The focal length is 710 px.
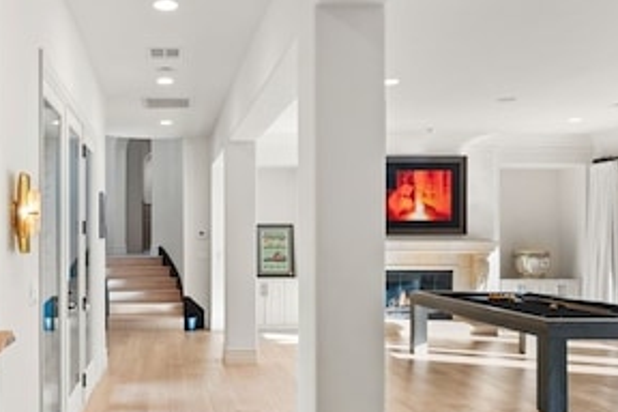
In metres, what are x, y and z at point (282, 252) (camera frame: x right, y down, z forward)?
(-0.44, 0.70, 10.92)

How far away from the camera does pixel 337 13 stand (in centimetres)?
324

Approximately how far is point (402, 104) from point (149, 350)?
13.3ft

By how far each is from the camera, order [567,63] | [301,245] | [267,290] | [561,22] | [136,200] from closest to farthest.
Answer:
1. [301,245]
2. [561,22]
3. [567,63]
4. [267,290]
5. [136,200]

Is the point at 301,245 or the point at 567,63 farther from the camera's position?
the point at 567,63

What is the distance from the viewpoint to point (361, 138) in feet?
10.6

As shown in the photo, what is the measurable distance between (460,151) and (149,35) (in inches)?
278

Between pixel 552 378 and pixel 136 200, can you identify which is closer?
pixel 552 378

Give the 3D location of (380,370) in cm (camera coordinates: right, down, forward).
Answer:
(30, 73, 323)

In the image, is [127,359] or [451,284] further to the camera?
[451,284]

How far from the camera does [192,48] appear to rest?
5.49 metres

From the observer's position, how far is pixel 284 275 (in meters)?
10.8

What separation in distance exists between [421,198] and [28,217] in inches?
350

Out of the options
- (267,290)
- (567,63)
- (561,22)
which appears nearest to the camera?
(561,22)

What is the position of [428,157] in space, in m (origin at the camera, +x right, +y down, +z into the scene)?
(1.69, -0.70, 11.26)

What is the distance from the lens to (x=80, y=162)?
5316mm

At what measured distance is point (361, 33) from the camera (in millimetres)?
3251

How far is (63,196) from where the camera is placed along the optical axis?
443 centimetres

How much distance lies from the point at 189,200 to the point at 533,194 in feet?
18.5

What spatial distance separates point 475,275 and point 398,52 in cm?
569

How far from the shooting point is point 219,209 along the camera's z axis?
31.2 ft

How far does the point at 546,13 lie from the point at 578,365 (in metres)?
4.44

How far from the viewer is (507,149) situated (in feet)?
37.1
